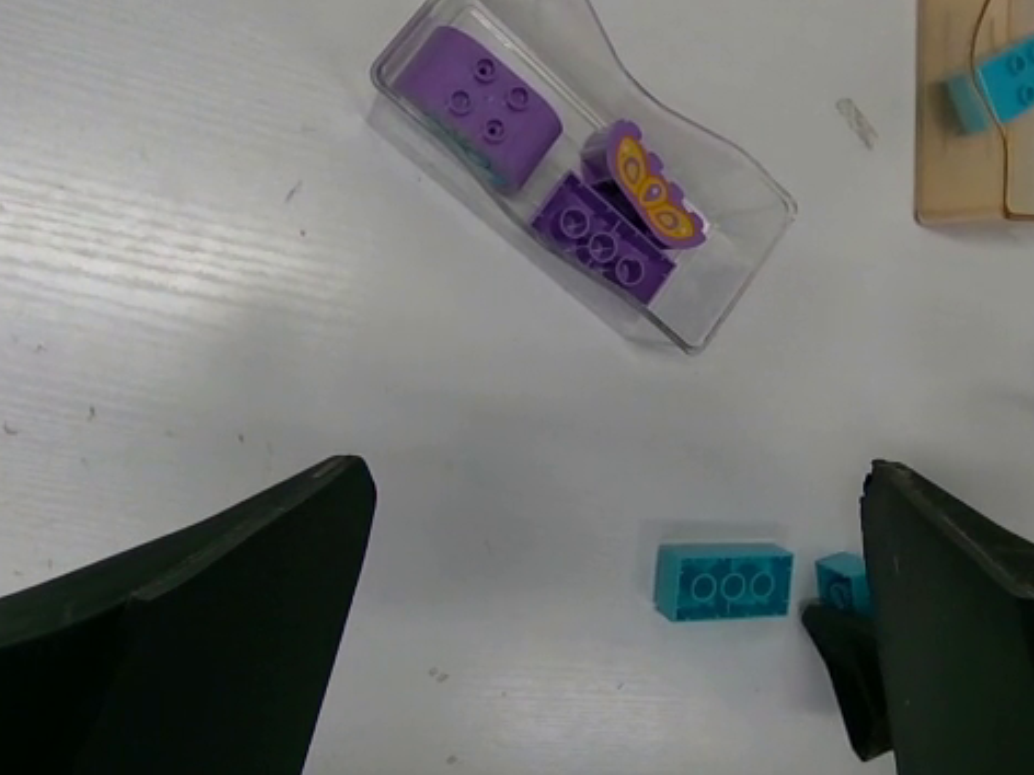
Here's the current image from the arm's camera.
Estimate the camera's range to the small teal brick @ 708,583. Use mm.
403
Width across the small teal brick @ 708,583, please. Use mm.
35
At what distance from the camera does the purple brick @ 493,119 appear? Use mm.
324
